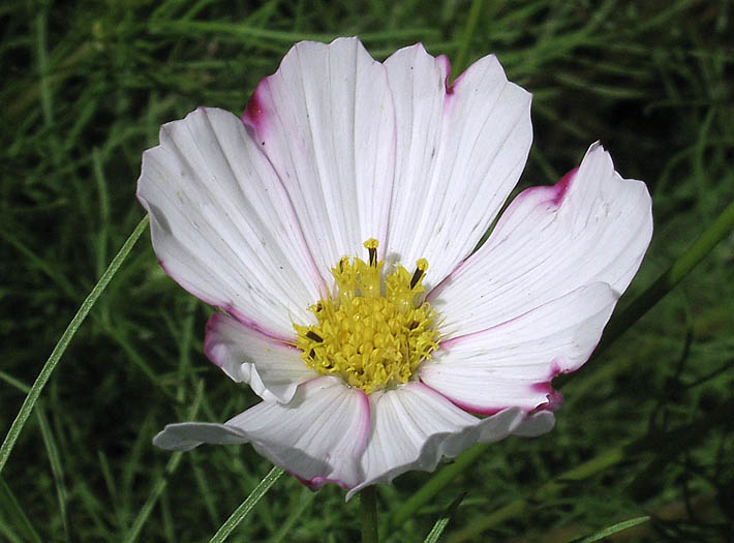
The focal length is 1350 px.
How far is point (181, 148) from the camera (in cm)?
17.3
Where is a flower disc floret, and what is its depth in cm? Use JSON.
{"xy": [370, 324], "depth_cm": 18.1}
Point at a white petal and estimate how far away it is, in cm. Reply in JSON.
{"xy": [451, 156], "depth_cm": 18.8}
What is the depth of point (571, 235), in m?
0.18
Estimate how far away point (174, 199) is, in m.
0.17
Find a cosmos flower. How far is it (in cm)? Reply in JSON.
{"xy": [386, 262], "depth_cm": 19.5}
